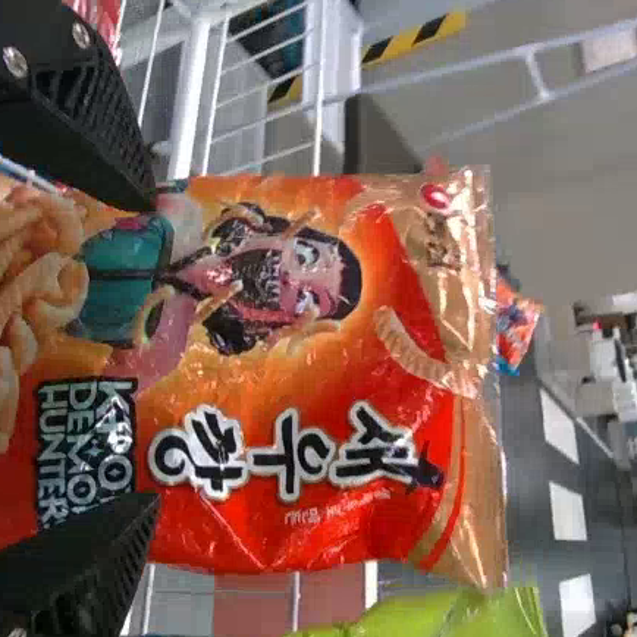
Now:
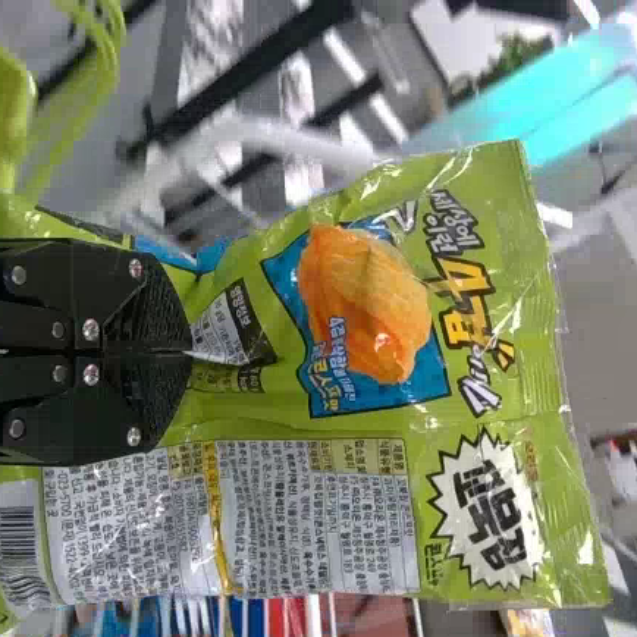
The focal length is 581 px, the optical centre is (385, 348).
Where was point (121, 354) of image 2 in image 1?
moved
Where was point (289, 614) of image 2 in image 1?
hidden
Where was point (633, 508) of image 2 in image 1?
[601, 389]
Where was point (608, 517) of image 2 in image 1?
[575, 393]
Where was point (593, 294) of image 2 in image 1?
out of view
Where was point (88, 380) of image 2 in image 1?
moved
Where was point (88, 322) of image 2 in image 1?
moved
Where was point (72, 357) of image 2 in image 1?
moved
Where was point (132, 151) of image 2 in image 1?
out of view
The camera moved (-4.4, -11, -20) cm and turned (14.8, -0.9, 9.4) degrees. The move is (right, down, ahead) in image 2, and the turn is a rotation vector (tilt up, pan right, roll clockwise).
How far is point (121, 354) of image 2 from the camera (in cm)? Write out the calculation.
In image 1: it moved, so can't triangulate
Depth by eye: about 13.9 cm
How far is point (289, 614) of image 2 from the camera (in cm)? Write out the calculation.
In image 1: hidden, so can't triangulate
Depth by eye: about 47.3 cm
